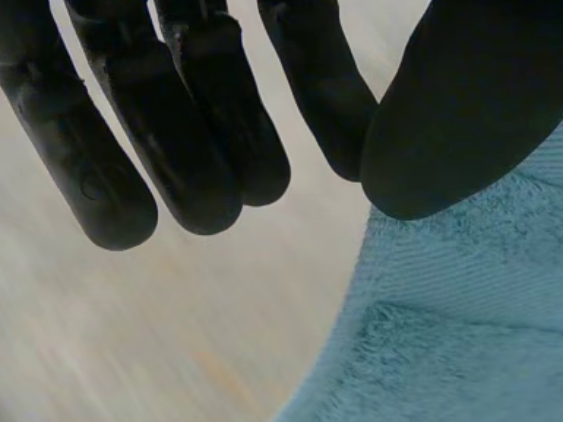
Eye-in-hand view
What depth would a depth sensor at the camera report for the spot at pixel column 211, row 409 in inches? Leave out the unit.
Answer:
22.2
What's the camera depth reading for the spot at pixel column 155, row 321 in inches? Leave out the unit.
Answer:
24.2
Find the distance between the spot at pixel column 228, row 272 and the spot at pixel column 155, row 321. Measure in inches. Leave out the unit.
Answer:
3.8
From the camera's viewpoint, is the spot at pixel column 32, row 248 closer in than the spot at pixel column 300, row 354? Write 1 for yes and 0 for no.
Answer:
0
